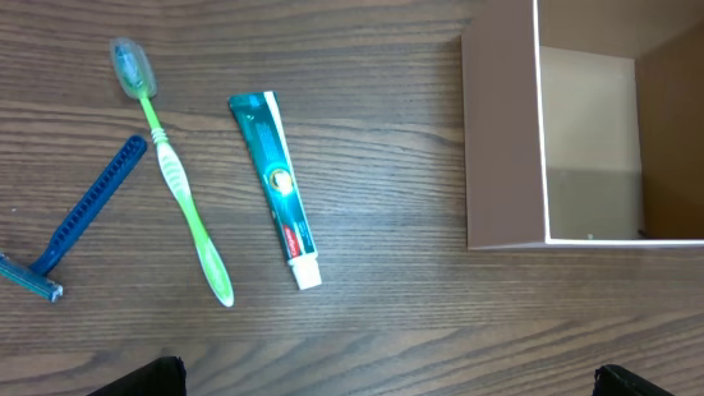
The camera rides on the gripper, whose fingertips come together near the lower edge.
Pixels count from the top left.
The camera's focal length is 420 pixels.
Q1. how should u move the fingers to reach the teal toothpaste tube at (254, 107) (side, height, depth)
Tell me briefly.
A1. Should be 9.7 centimetres left, 2.2 centimetres up and 23.2 centimetres forward.

Q2. distance from fingertips to the green toothbrush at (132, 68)? Tell me briefly.
A2. Estimated at 27.2 centimetres.

Q3. After a 30 centimetres push forward along its pointing axis, is the end effector still shy of the blue razor?
A3. Nope.

